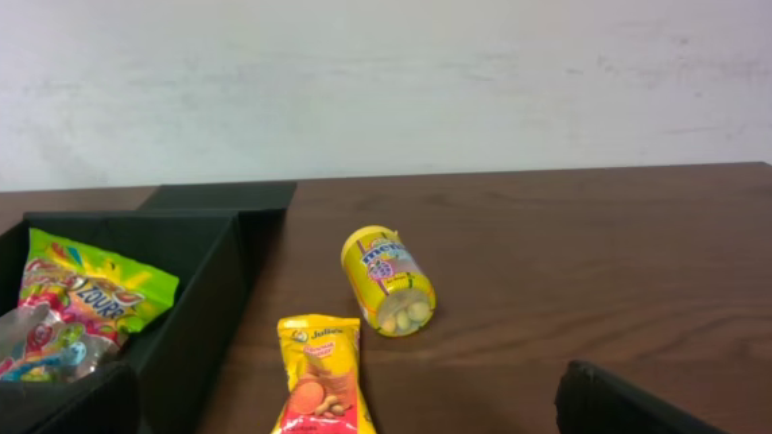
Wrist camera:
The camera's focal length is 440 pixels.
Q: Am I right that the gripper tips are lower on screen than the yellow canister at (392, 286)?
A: yes
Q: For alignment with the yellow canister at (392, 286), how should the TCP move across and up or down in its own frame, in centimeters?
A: 3.4 to the right, 9.1 down
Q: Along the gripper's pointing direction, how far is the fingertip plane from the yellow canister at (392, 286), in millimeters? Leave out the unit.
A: 197
